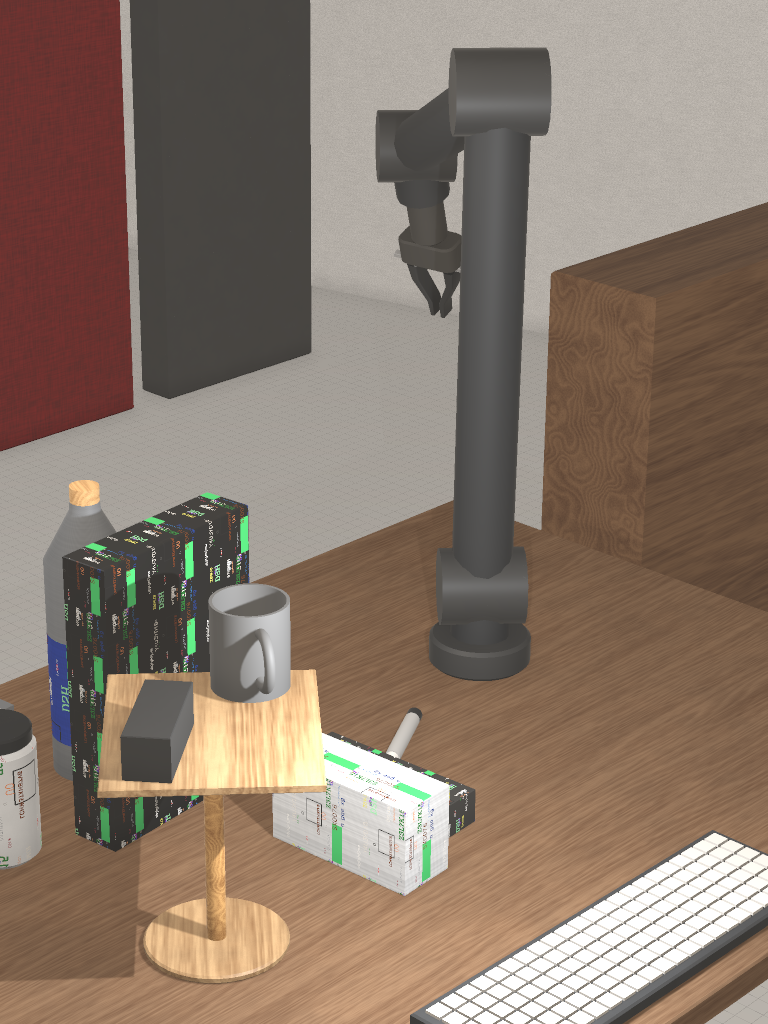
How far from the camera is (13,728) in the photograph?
2226 millimetres

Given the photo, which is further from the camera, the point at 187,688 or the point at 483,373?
the point at 483,373

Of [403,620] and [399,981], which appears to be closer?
[399,981]

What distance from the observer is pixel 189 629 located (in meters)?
2.292

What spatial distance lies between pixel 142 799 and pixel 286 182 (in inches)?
127.50

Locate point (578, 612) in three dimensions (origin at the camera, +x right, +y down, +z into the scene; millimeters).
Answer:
(231, 119, 2798)

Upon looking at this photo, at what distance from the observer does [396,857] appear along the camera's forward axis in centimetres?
220.8

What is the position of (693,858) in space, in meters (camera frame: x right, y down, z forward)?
(0.296, 0.331, 2.252)

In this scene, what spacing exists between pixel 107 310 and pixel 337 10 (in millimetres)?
1147

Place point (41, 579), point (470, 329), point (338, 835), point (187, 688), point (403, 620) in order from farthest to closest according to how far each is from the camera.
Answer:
1. point (41, 579)
2. point (403, 620)
3. point (470, 329)
4. point (338, 835)
5. point (187, 688)

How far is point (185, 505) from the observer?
231.5 centimetres

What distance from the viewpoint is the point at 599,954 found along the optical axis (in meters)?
2.100

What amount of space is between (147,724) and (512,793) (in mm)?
552

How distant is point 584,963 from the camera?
2089 millimetres

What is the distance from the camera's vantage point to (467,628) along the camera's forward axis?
8.634 ft

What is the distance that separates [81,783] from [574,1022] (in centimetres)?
56.1

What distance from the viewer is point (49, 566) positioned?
233.6cm
